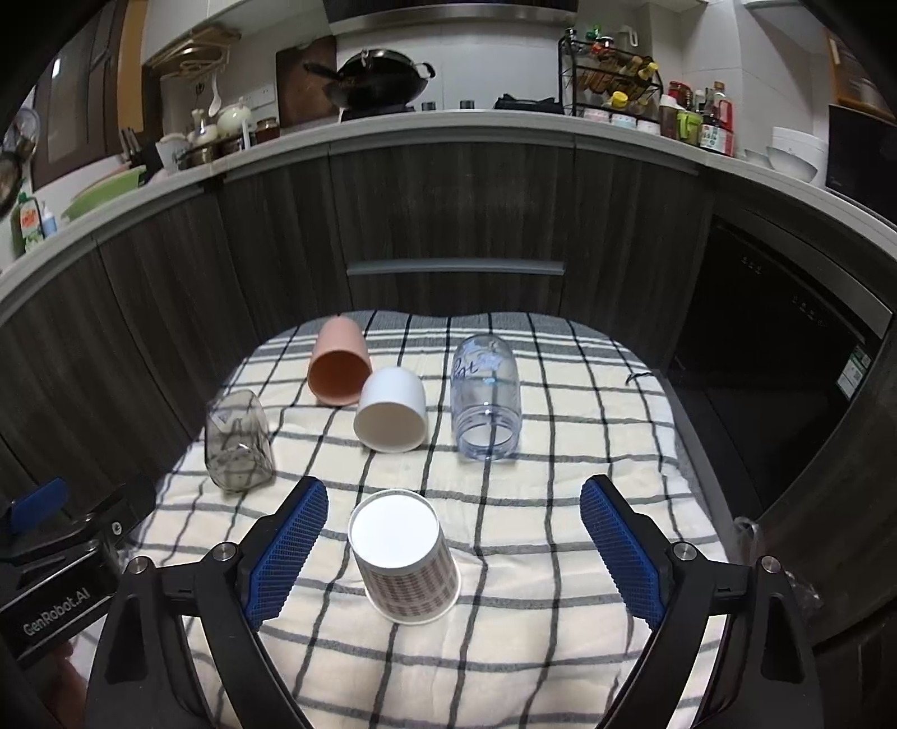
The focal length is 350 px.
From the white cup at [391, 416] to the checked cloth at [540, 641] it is 224 mm.
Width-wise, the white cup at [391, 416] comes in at 61 mm.
